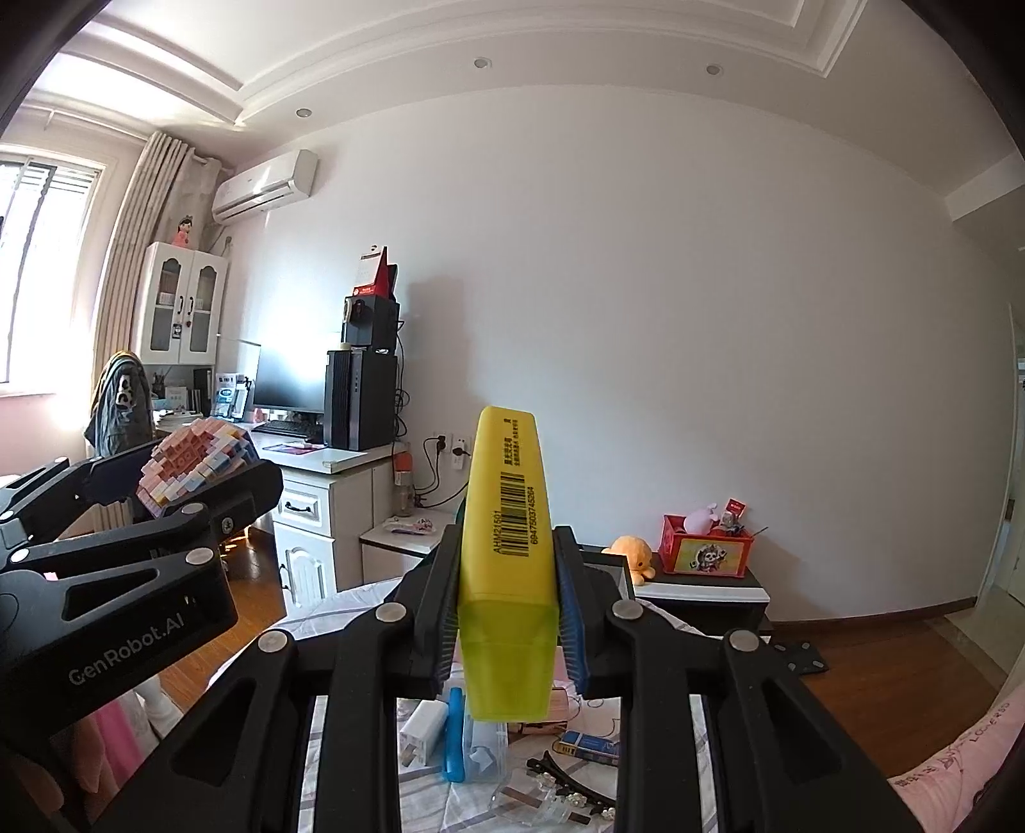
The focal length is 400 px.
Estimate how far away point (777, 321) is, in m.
1.300
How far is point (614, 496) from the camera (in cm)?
150.9
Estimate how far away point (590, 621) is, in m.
0.073
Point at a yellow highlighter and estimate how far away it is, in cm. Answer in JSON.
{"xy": [507, 559], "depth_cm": 9.5}
